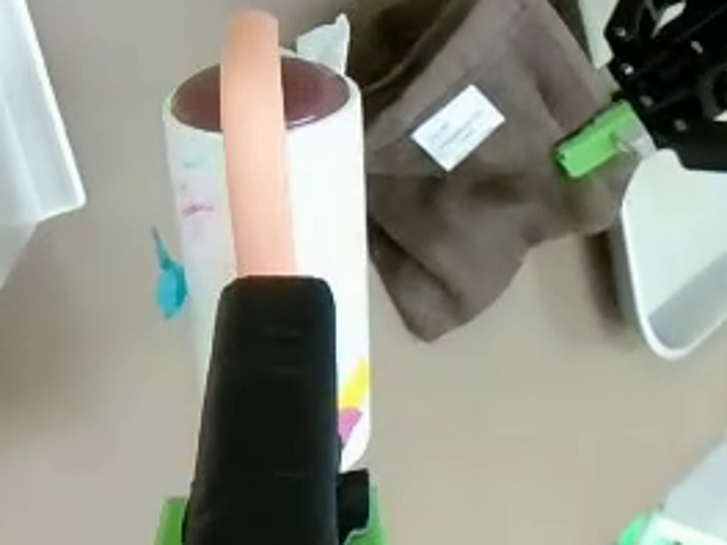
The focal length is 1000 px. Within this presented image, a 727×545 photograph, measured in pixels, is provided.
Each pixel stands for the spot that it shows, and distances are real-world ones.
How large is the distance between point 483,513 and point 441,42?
263 mm

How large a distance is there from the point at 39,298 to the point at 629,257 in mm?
334

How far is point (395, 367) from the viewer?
47.7 cm

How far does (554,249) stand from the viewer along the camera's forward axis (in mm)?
549

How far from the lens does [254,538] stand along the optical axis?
10.6cm

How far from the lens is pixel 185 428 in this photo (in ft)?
1.33

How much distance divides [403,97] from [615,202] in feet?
0.46

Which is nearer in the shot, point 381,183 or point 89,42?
point 89,42

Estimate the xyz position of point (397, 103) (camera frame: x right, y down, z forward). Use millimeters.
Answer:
(14, -66, 389)

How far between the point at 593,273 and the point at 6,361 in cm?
34.8

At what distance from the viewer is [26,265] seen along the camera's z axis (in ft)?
1.15

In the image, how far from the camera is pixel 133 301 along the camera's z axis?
38.3 cm

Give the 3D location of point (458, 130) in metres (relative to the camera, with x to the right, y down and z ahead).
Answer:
(0.039, -0.057, 0.403)

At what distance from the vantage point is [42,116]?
0.34 m

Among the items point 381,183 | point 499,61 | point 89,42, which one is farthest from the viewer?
point 381,183

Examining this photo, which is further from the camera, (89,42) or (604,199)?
(604,199)

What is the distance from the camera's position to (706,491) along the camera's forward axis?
863 millimetres
